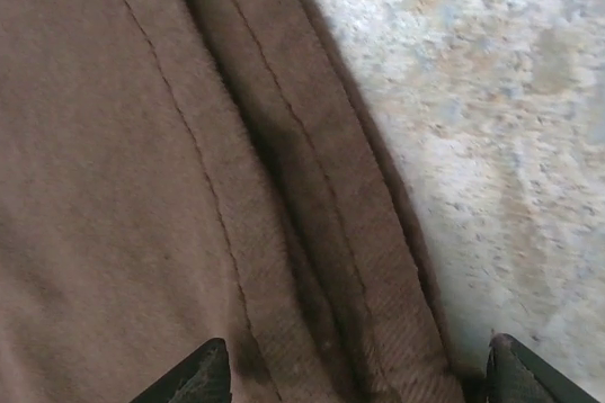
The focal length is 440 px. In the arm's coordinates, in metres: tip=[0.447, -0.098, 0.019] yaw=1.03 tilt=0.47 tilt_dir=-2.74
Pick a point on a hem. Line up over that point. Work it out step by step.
Hem: at (357, 266)
Going straight down, the gripper lands at: (359, 361)
Offset right in the picture ≈ -0.002 m
Offset up in the picture ≈ 0.020 m
Picture right, in the arm's axes = (cos(yaw), sin(yaw)) = (cos(1.03), sin(1.03)) = (0.515, 0.857)
Picture up, in the arm's axes = (-sin(yaw), cos(yaw)) = (-0.857, 0.515)
Move = offset right × picture right + offset up × picture up = -0.002 × (0.515, 0.857) + 0.020 × (-0.857, 0.515) = (-0.018, 0.009) m
New position = tip + move = (0.447, -0.098) + (-0.018, 0.009) = (0.429, -0.089) m
Length of the move = √((-0.018)² + 0.009²) = 0.02012 m
Lined up to begin with (within 0.02 m)? 0.02012 ≥ 0.02, so no
